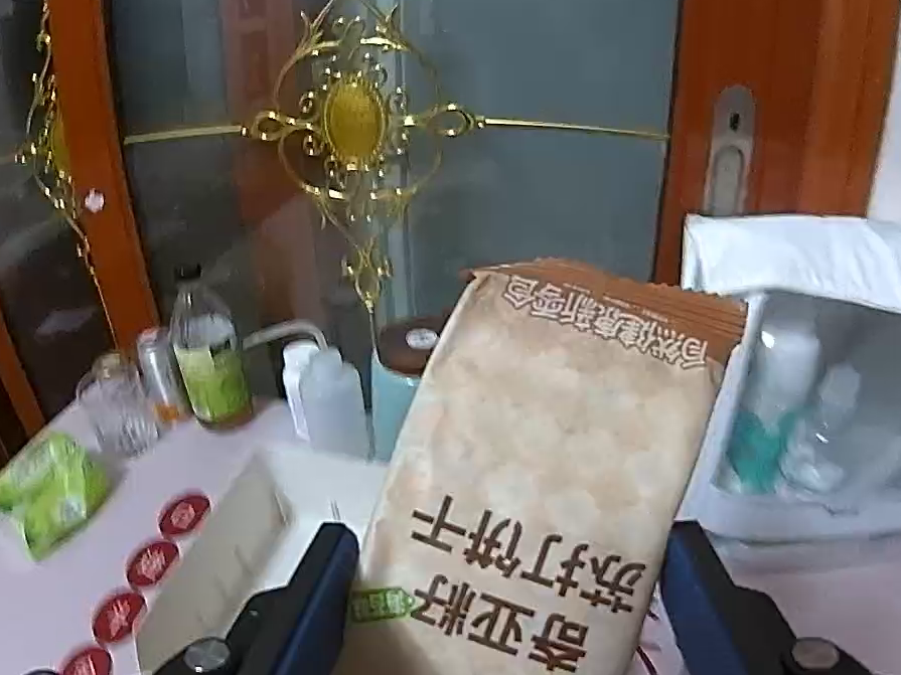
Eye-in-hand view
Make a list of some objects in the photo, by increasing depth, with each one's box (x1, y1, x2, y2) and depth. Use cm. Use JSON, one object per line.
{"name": "white plastic bottle", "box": [726, 324, 821, 494], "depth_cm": 42.1}
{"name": "white plastic bottle", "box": [781, 363, 861, 496], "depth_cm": 44.1}
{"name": "cardboard box", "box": [135, 446, 387, 674], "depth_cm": 49.8}
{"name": "teal canister", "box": [371, 316, 446, 462], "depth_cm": 55.9}
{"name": "white plastic bottle", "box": [299, 348, 371, 460], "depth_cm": 56.3}
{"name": "glass bottle", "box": [170, 266, 253, 430], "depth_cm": 59.8}
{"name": "white plastic bottle", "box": [281, 338, 322, 441], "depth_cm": 60.8}

